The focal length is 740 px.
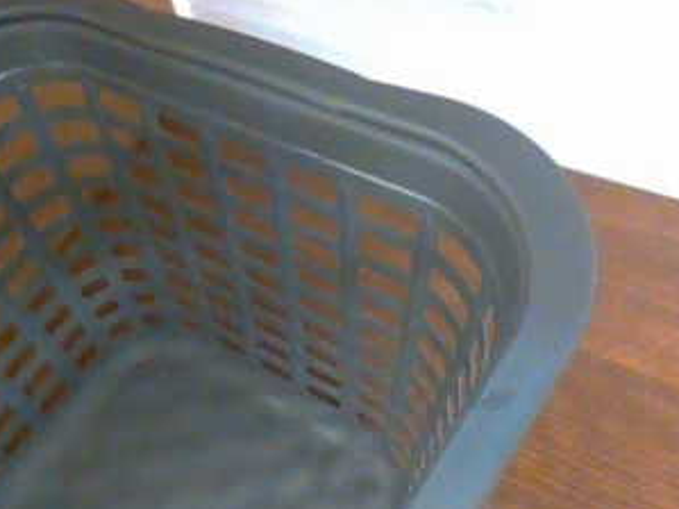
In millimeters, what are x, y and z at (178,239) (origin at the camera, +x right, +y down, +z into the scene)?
(-89, -8, 398)

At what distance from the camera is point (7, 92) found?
1.042ft

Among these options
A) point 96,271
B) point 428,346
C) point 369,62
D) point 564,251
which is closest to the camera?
point 564,251

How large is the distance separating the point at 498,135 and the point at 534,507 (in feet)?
0.957

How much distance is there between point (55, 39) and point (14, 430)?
0.832 feet

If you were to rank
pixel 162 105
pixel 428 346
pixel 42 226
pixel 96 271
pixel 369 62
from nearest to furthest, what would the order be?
pixel 162 105
pixel 428 346
pixel 42 226
pixel 96 271
pixel 369 62

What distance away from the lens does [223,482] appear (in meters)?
0.442

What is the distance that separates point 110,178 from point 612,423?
1.135ft

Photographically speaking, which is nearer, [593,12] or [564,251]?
[564,251]

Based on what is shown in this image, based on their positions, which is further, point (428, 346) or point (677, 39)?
point (677, 39)

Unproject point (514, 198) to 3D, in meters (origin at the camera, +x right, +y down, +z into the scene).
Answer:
(0.053, -0.017, 0.240)

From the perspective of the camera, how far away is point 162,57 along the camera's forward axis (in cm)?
29.2

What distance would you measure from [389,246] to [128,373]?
0.250 m

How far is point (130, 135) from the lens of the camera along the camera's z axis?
348 mm

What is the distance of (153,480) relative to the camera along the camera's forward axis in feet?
1.456

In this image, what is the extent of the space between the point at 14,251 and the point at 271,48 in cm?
20.1

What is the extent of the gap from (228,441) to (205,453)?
0.63 inches

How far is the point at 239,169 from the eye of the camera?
0.319 metres

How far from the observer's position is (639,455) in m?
0.478

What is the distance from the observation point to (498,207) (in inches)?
9.65

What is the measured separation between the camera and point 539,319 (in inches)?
8.50

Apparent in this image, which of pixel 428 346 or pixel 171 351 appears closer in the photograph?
pixel 428 346

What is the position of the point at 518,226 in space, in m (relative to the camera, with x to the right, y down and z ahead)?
(0.054, -0.008, 0.237)
